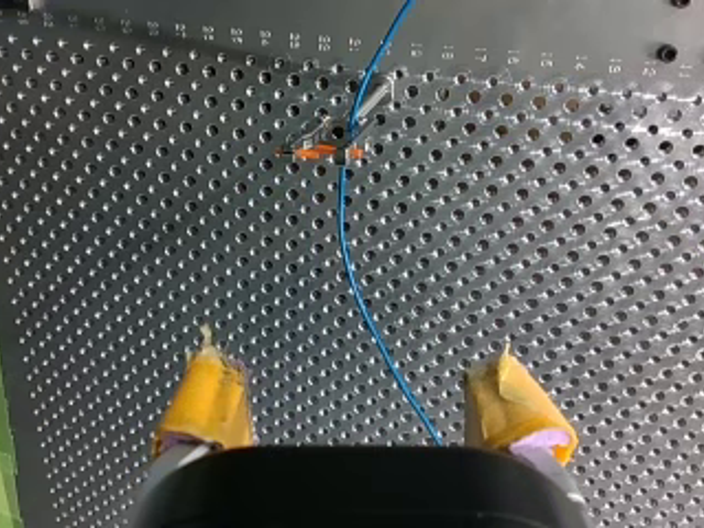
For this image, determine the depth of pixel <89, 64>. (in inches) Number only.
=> 18.7
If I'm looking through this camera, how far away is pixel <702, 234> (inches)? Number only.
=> 17.0
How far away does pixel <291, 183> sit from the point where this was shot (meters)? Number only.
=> 0.478
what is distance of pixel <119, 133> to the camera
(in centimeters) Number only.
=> 49.1
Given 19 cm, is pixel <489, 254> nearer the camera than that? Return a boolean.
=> False
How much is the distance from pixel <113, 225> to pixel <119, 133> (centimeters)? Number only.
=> 7.6
